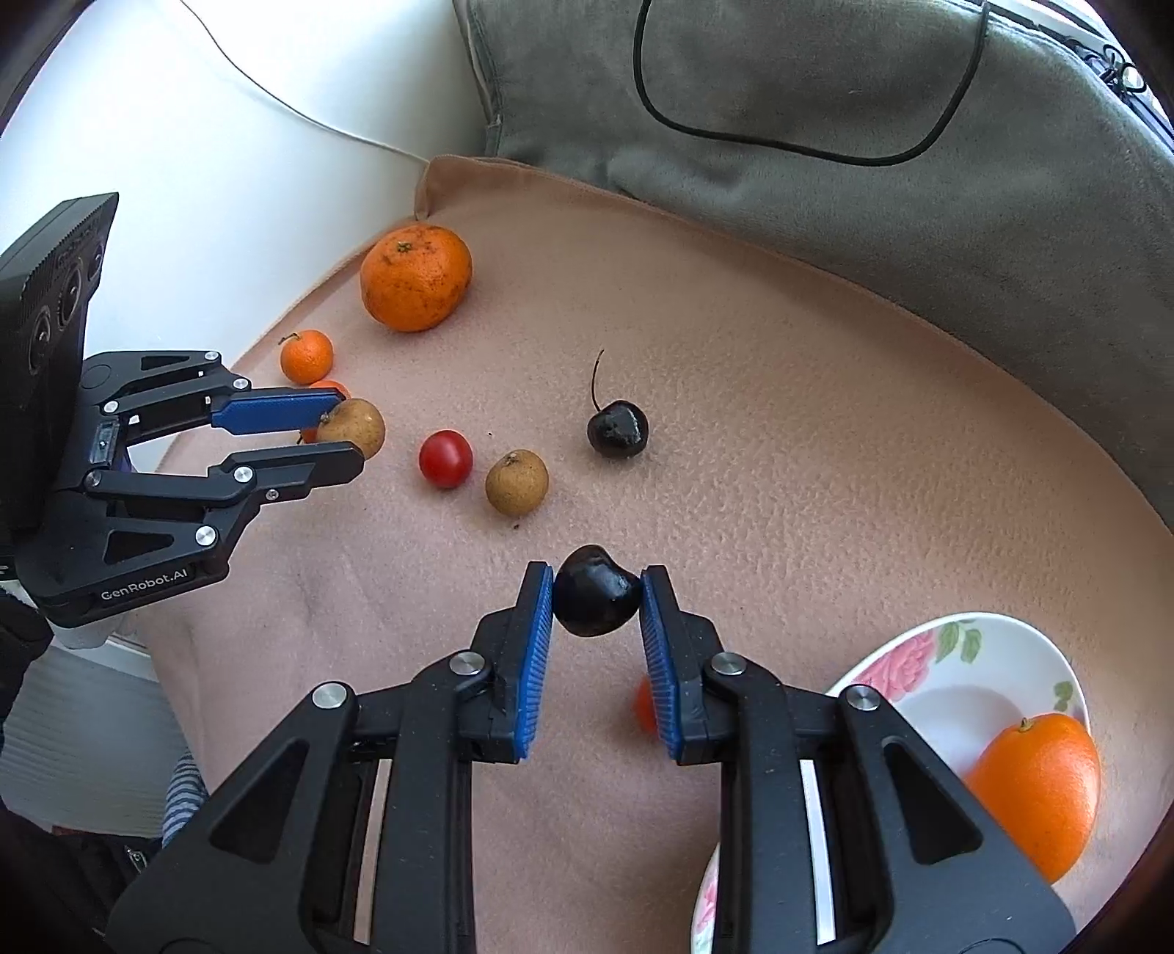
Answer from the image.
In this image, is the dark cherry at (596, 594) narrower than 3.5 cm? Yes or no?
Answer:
Yes.
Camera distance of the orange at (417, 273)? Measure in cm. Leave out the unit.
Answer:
22.6
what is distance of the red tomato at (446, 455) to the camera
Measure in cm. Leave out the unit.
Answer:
19.1
